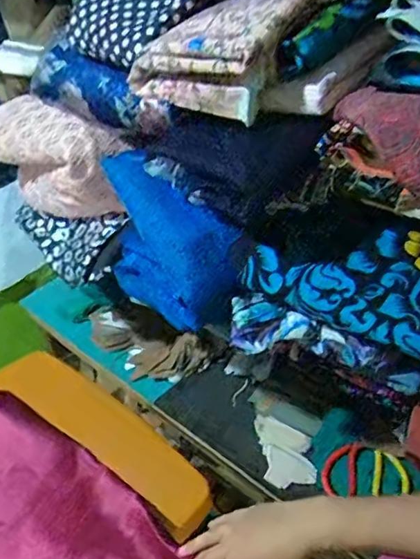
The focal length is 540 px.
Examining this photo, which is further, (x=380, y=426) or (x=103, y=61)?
(x=380, y=426)

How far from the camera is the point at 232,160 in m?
0.640

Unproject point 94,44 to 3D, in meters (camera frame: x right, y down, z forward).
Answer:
(-0.147, -0.300, 0.713)

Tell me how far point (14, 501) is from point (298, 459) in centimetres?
42.2

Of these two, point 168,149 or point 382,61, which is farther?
point 168,149

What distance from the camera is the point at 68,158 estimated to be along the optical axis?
80.1 centimetres

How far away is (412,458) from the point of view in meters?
0.790

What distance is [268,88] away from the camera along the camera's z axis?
556mm

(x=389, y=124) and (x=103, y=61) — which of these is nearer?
(x=389, y=124)

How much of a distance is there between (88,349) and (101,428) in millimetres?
241

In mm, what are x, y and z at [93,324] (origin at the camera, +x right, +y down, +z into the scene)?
(-251, 99, 1165)

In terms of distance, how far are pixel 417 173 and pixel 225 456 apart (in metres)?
0.613

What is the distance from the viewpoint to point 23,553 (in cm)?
65.2

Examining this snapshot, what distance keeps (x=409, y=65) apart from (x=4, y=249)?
1.017m

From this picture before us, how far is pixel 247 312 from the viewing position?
664mm

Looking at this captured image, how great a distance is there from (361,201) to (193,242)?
8.95 inches

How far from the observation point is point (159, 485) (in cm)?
88.6

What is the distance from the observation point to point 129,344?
1117mm

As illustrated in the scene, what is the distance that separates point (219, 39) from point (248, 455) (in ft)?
1.987

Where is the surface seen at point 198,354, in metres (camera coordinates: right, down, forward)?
(-0.021, 0.146, 1.036)

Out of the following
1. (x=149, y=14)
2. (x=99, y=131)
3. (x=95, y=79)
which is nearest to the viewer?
(x=149, y=14)

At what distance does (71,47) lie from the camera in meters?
0.766

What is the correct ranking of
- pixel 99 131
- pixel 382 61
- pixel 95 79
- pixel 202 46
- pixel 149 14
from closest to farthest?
pixel 382 61 → pixel 202 46 → pixel 149 14 → pixel 95 79 → pixel 99 131
